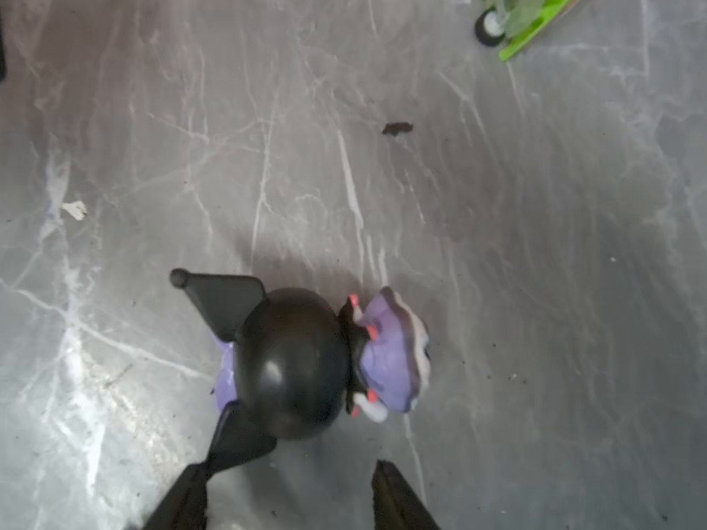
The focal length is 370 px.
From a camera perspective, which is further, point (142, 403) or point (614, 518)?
point (614, 518)

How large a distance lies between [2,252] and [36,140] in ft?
0.119

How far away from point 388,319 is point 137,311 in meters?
0.079

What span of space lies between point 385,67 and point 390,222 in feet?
0.169

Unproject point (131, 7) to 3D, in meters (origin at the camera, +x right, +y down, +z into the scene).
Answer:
(-0.077, -0.083, 0.116)

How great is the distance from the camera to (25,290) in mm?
100

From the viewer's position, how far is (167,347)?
0.109 meters

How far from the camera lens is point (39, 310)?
10.1 cm

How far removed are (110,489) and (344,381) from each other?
0.083 m

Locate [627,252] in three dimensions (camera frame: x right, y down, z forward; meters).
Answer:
(0.093, -0.004, 0.146)

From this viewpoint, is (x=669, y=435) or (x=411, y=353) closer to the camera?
(x=411, y=353)

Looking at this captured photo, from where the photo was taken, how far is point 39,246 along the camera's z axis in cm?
10.2

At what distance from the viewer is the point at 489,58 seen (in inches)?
5.58

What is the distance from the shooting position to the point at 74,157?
0.352ft

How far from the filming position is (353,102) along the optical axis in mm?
129

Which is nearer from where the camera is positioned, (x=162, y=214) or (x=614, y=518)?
(x=162, y=214)

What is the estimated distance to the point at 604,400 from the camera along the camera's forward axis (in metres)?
0.139

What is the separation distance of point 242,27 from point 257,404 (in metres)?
0.116

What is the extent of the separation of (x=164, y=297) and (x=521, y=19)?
0.141m

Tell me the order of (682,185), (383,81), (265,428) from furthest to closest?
(682,185)
(383,81)
(265,428)

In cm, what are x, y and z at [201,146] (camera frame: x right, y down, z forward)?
(-5.2, -3.7, 11.7)

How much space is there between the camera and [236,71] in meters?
0.122

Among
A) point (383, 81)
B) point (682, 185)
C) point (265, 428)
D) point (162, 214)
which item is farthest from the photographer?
point (682, 185)
